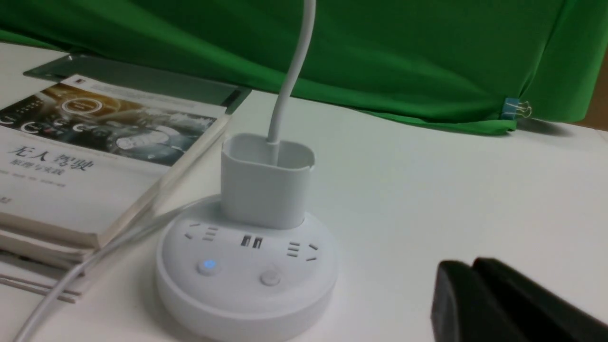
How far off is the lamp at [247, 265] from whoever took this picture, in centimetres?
29.0
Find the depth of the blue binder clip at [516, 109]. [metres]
0.592
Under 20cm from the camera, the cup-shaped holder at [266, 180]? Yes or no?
No
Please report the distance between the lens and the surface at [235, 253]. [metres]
0.299
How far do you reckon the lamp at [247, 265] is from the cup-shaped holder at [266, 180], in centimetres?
6.1
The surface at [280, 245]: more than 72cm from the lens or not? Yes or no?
No
